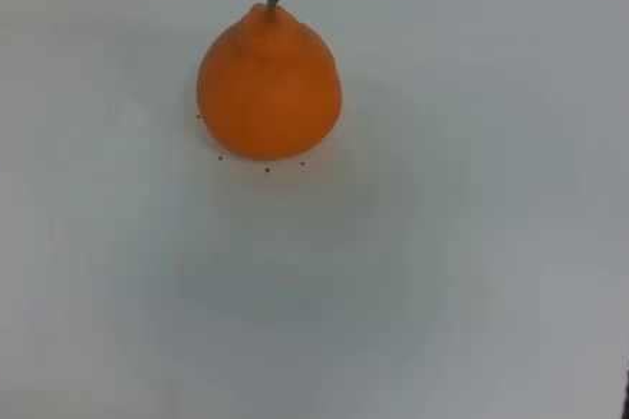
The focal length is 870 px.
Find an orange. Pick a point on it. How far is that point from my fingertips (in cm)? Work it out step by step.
Where the fingertips would meet: at (296, 379), depth ~ 12.0 cm
Orange: at (269, 91), depth ~ 44.3 cm
Forward = object depth - fingertip depth = 44.3 - 12.0 = 32.3 cm
Right of the fingertips ~ -0.7 cm
Down from the fingertips ~ -6.6 cm
Distance = sqrt(forward**2 + right**2 + down**2) = sqrt(32.3**2 + (-0.7)**2 + (-6.6)**2) = 33.0 cm
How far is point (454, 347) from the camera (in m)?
0.401
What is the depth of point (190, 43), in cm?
55.3
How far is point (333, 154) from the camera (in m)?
0.485
